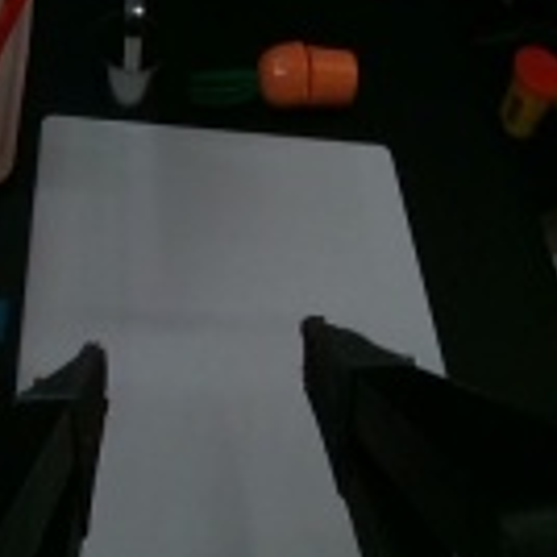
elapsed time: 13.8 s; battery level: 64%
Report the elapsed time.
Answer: 13.8 s
how far away is the spot at <301, 521> from the carrot seen at <297, 76>
Round it. Spell it out.
Answer: twenty-eight centimetres
depth from camera for the spot at <176, 455>
Round it. Spell it out.
Answer: forty centimetres
Please give distance of the spot at <268, 155> from the spot at <317, 505>. Round it. Spell it out.
Answer: twenty-two centimetres
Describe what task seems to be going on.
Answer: The gripper is held open over an empty white board with objects around it, perhaps before picking something up, but the exact task isn't clear.
Need depth of the carrot seen at <297, 76> from the camera. Round it. Spell it out.
Answer: fifty-four centimetres
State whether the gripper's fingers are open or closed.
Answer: The fingers are open, with a wide gap between them.
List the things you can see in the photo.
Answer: A white board, an orange toy carrot with a green top, a small yellow container with a red lid, a metallic utensil-like object, a partly visible red and pale item, and two dark gripper fingers.
